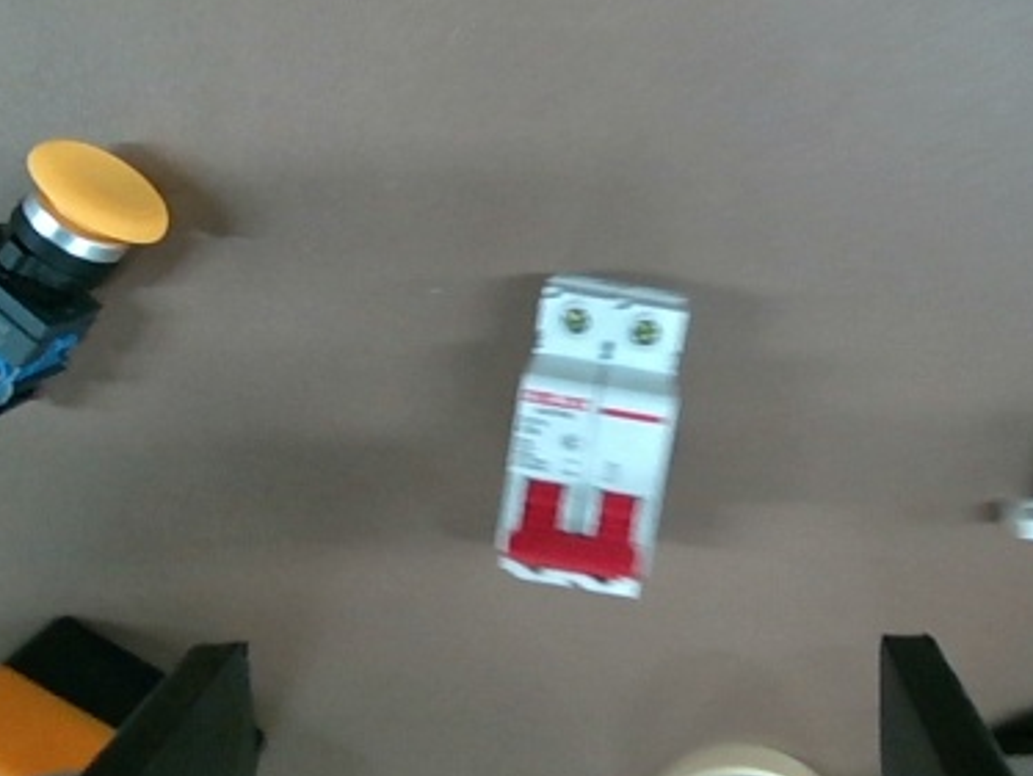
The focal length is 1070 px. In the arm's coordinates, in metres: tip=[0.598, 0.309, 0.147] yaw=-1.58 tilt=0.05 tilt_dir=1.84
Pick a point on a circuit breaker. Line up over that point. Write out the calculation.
Circuit breaker: at (597, 432)
Going straight down, the gripper lands at: (604, 476)
Offset right in the image ≈ -0.001 m
Offset up in the image ≈ 0.010 m
Image right, in the arm's axes = (cos(yaw), sin(yaw)) = (cos(-1.58), sin(-1.58)) = (-0.009, -1.000)
Image up, in the arm's axes = (-sin(yaw), cos(yaw)) = (1.000, -0.009)
Move = offset right × image right + offset up × image up = -0.001 × (-0.009, -1.000) + 0.010 × (1.000, -0.009) = (0.010, 0.001) m
New position = tip + move = (0.598, 0.309) + (0.010, 0.001) = (0.608, 0.310) m
Length of the move = √(0.010² + 0.001²) = 0.010 m
Lined up before moving (within 0.02 m)? 0.010 < 0.02, so yes
